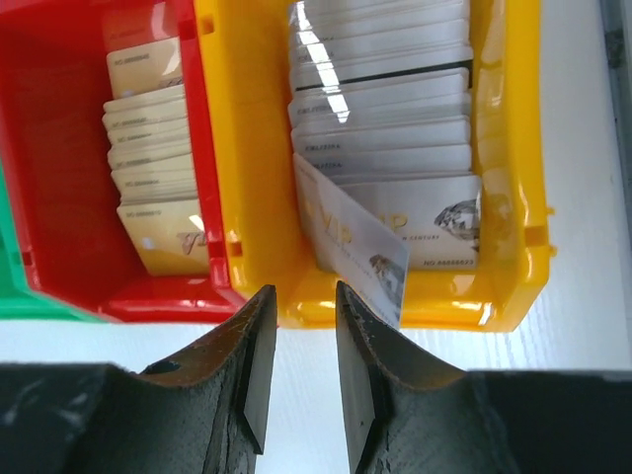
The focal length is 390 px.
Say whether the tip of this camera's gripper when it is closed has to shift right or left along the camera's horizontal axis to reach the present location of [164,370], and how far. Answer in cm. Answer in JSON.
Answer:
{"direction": "left", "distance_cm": 2.4}

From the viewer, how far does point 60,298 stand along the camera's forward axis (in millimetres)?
211

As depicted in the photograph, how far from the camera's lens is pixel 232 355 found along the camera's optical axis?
0.264 ft

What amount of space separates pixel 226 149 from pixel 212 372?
0.106m

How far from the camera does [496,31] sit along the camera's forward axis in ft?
0.445

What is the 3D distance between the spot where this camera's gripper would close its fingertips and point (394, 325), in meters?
0.042

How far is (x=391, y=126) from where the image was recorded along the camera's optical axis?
0.613ft

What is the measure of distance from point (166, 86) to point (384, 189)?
0.142m

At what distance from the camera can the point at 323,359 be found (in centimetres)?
25.3

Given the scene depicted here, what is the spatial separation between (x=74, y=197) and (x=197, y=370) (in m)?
0.193

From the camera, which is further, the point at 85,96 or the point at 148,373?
the point at 85,96

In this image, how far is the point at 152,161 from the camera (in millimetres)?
228

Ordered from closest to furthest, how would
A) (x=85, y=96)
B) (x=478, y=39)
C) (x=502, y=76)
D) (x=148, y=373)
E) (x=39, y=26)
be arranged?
(x=148, y=373) < (x=502, y=76) < (x=478, y=39) < (x=39, y=26) < (x=85, y=96)

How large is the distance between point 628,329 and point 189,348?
0.741 feet

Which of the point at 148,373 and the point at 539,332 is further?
the point at 539,332

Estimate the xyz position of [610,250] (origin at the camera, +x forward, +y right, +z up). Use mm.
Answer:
(198, 152, -5)

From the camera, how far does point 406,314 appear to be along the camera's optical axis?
18.6cm

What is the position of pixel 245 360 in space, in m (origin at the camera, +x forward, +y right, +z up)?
(0.081, -0.015, -0.025)

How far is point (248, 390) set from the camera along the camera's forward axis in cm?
7.9

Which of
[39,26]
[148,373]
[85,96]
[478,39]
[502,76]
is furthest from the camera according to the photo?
[85,96]

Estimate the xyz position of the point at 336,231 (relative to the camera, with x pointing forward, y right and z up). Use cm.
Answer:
(18.3, 1.0, 0.4)

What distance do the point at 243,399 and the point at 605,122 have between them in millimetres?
216

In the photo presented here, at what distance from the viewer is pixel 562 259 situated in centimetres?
20.4

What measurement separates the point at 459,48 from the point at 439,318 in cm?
12.3

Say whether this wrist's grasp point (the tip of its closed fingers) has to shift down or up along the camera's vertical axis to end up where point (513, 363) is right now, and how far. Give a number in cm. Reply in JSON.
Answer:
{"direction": "down", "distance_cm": 5.1}

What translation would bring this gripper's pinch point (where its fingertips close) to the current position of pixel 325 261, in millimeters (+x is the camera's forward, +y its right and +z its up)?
(60, 9, 9)
